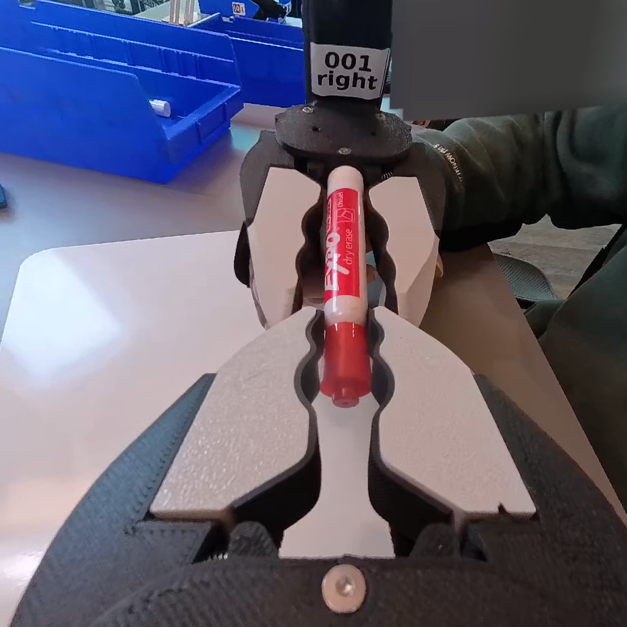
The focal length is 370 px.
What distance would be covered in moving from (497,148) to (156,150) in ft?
1.073

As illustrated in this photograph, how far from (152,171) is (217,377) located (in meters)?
0.380

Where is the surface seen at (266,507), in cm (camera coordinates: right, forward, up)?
(-0.8, 6.5, -3.6)

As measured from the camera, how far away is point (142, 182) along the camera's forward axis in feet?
1.387

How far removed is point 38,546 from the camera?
6.80 inches

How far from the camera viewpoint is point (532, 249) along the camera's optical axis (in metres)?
1.751

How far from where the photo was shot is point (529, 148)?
34.3 centimetres

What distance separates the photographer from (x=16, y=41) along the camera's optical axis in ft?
1.726

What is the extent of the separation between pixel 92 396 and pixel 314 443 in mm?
205

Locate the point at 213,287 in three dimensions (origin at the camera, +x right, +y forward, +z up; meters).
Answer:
(-0.079, 0.307, 0.019)

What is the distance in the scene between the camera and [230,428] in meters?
0.080

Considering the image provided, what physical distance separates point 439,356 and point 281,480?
55 millimetres

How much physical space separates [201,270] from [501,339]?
10.10 inches

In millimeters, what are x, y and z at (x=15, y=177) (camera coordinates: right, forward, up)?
(-296, 409, 133)

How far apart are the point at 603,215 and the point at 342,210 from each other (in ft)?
1.088

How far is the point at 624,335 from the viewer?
258 millimetres

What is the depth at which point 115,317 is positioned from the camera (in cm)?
27.7

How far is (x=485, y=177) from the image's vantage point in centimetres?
33.4
